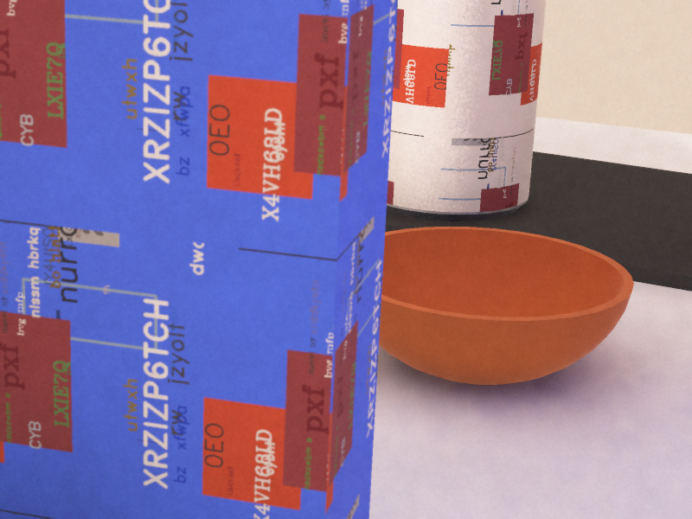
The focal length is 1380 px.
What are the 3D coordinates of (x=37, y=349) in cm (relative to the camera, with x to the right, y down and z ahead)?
(-5.2, 1.5, 23.2)

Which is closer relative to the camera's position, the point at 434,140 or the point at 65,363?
the point at 65,363

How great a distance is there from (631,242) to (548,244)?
9.9 cm

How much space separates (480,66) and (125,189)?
337 millimetres

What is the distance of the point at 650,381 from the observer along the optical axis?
423 millimetres

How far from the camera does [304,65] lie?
207 mm

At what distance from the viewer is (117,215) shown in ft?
0.726

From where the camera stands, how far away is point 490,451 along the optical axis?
14.58 inches

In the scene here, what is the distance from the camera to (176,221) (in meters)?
0.219

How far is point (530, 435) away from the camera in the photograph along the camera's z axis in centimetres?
38.1

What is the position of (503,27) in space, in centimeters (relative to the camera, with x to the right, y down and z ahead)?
(6.2, -9.1, 53.7)

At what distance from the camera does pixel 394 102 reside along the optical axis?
0.551 m

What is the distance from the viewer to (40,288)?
22.9 centimetres

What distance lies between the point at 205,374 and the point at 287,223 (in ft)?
0.099

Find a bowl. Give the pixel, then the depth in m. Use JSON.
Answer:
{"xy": [495, 289], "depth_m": 0.461}

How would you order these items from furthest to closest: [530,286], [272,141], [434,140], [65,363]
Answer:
1. [434,140]
2. [530,286]
3. [65,363]
4. [272,141]

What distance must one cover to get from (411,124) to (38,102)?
34.0 centimetres

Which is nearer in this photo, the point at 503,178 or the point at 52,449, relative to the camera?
the point at 52,449
